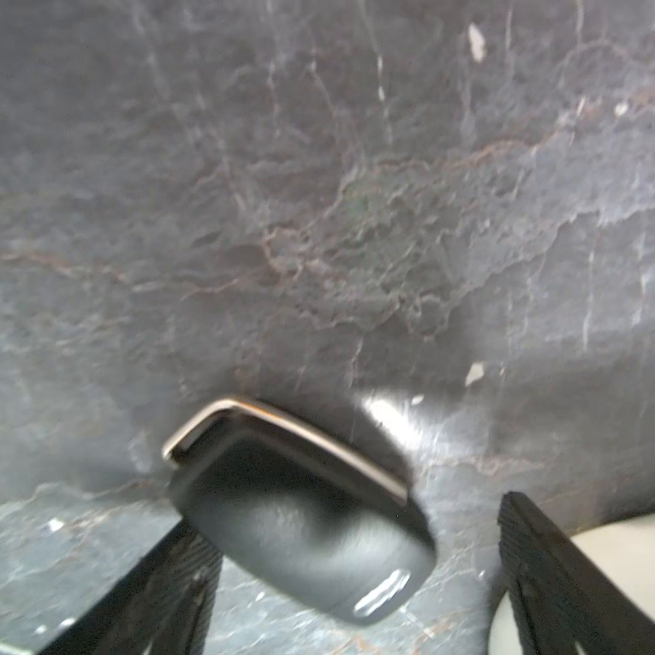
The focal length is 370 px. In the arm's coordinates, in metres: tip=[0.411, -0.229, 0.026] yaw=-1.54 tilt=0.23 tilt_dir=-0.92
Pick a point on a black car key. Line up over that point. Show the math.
Black car key: at (296, 506)
Going straight down, the gripper lands at: (362, 520)
Error right in the picture ≈ -0.017 m
Error up in the picture ≈ 0.014 m
Picture right, in the arm's axes = (cos(yaw), sin(yaw)) = (cos(-1.54), sin(-1.54)) = (0.031, -1.000)
Picture up, in the arm's axes = (-sin(yaw), cos(yaw)) = (1.000, 0.031)
Move = error right × picture right + error up × picture up = -0.017 × (0.031, -1.000) + 0.014 × (1.000, 0.031) = (0.013, 0.017) m
New position = tip + move = (0.411, -0.229) + (0.013, 0.017) = (0.424, -0.212) m
Length of the move = √(0.013² + 0.017²) = 0.021 m
Lined up already (within 0.02 m)? 0.021 ≥ 0.02, so no
